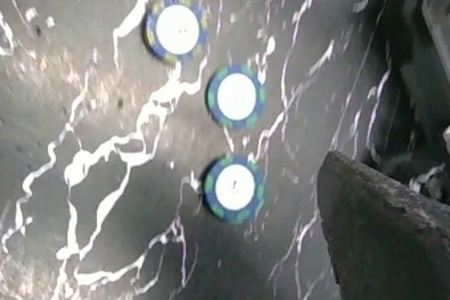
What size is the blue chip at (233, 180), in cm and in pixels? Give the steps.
Physical size ≈ 4.1 cm
Edge pixels: (233, 155), (233, 222)
Size in pixels = 222 - 155 = 67 px
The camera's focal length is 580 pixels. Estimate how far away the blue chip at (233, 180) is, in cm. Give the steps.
Distance from the camera = focal length × physical size / size in pixels = 580 × 4.1 / 67 = 35.5 cm
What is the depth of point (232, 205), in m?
0.358
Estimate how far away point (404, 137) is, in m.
0.409
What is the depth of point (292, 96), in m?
0.380
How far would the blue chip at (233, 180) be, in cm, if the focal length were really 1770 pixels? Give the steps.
Distance from the camera = focal length × physical size / size in pixels = 1770 × 4.1 / 67 = 108.3 cm
